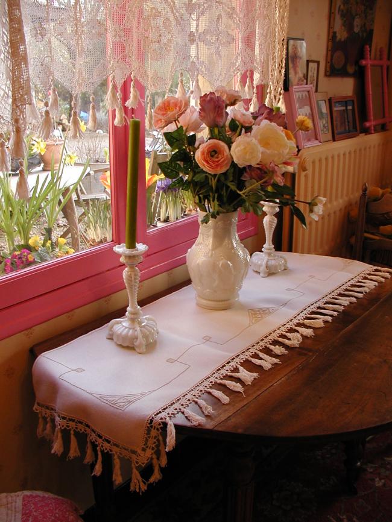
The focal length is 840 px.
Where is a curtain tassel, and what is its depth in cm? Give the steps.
Position in the image: (22, 184)
Edge pixels: (20, 160), (25, 201)
Size in pixels = sqrt((25 - 20)**2 + (201 - 160)**2) = 41 px
True size ~ 7.9 cm
Depth = focal length * true size / size in pixels = 840 * 7.9 / 41 = 161.9 cm
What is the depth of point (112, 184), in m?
1.931
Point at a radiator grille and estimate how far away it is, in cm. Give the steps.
Position in the image: (339, 188)
Edge pixels: (304, 252), (366, 135)
Size in pixels = sqrt((366 - 304)**2 + (252 - 135)**2) = 132 px
True size ~ 46.6 cm
Depth = focal length * true size / size in pixels = 840 * 46.6 / 132 = 296.5 cm
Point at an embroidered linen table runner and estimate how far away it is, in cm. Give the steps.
Position in the image: (184, 361)
Edge pixels: (40, 436), (387, 269)
Size in pixels = sqrt((387 - 40)**2 + (436 - 269)**2) = 385 px
True size ~ 77.8 cm
Depth = focal length * true size / size in pixels = 840 * 77.8 / 385 = 169.7 cm
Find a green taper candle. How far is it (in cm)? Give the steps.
Position in the image: (131, 183)
Edge pixels: (130, 247), (134, 119)
Size in pixels = sqrt((134 - 130)**2 + (247 - 119)**2) = 128 px
True size ~ 25.6 cm
Depth = focal length * true size / size in pixels = 840 * 25.6 / 128 = 168.0 cm
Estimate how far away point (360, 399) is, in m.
1.551
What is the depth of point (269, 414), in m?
1.513
